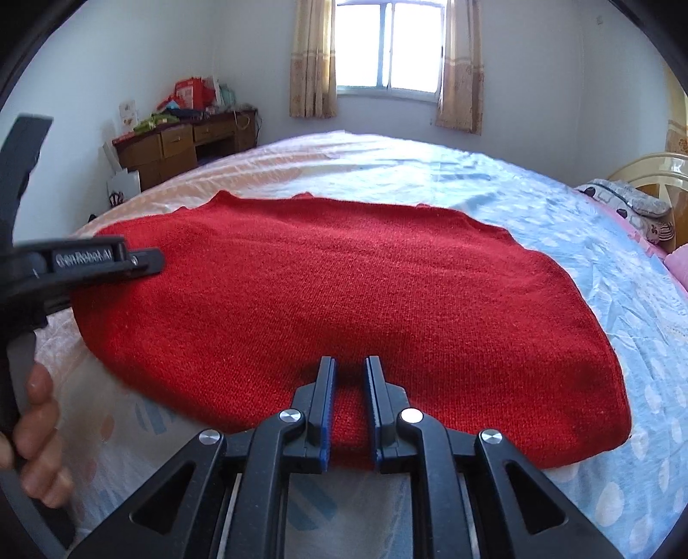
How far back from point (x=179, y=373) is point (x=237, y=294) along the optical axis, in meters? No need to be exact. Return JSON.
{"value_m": 0.04}

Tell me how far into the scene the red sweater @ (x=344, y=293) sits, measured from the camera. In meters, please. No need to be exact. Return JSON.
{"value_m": 0.15}

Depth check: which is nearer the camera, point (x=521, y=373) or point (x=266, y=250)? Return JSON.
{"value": "point (x=521, y=373)"}

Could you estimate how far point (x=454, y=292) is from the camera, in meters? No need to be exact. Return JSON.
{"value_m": 0.15}

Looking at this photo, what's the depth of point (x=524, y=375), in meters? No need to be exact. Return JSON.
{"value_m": 0.10}

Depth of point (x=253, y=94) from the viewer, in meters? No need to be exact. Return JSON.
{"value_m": 1.76}

